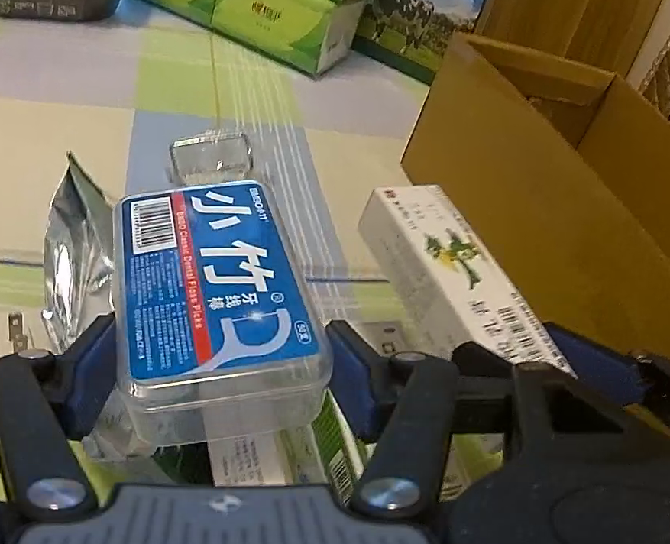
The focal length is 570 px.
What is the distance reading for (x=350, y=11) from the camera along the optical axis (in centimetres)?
54.0

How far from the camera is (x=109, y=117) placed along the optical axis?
40.6 centimetres

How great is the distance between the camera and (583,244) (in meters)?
0.306

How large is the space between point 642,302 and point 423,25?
441 millimetres

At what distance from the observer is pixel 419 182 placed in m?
0.466

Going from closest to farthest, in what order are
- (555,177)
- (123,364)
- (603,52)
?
(123,364)
(555,177)
(603,52)

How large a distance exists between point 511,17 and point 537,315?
0.622 metres

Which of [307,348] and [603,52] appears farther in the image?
[603,52]

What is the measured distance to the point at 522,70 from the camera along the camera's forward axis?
445 mm

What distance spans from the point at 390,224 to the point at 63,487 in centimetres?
20.3

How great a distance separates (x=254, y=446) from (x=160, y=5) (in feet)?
1.816

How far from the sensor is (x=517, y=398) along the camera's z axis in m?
0.093

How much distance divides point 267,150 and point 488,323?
0.278 m

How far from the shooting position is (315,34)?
521 mm

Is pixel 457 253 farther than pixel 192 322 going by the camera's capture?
Yes

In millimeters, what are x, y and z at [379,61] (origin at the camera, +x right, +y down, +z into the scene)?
(58, -244, 638)

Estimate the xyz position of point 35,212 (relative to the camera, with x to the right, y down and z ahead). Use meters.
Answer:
(-0.184, -0.034, 0.316)

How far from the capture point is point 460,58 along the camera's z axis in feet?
1.318

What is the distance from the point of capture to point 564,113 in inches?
19.84

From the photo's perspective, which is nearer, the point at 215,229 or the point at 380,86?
the point at 215,229

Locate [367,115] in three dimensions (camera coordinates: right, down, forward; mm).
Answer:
(33, -149, 535)

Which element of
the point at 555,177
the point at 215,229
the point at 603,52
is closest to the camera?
the point at 215,229

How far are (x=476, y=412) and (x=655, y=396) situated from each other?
0.459 ft
